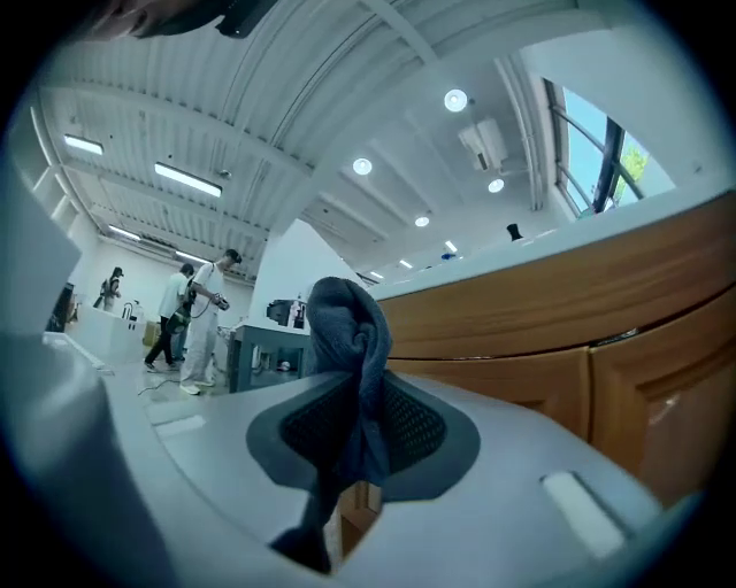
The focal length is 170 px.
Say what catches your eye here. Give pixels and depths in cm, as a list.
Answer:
- cloth (351, 345): 10.1 cm

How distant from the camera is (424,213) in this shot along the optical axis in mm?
7072

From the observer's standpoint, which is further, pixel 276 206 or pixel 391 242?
pixel 391 242

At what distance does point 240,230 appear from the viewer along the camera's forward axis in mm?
3003

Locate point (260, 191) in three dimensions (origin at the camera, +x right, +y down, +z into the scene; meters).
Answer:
(-1.769, -1.569, 2.346)

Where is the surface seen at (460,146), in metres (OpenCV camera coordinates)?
(2.764, -4.276, 4.031)

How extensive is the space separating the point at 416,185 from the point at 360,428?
280.13 inches

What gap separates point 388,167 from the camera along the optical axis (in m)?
5.126

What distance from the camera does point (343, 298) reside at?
112mm

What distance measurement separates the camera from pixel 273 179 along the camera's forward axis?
2.177 meters

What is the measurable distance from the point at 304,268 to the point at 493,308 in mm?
4199

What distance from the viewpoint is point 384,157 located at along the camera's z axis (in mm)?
4768

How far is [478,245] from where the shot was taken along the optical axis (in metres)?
5.736

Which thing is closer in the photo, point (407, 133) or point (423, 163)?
point (407, 133)

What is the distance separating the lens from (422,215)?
720.4 cm

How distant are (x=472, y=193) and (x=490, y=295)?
306.46 inches

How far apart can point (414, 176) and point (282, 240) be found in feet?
16.203

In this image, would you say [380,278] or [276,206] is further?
[380,278]
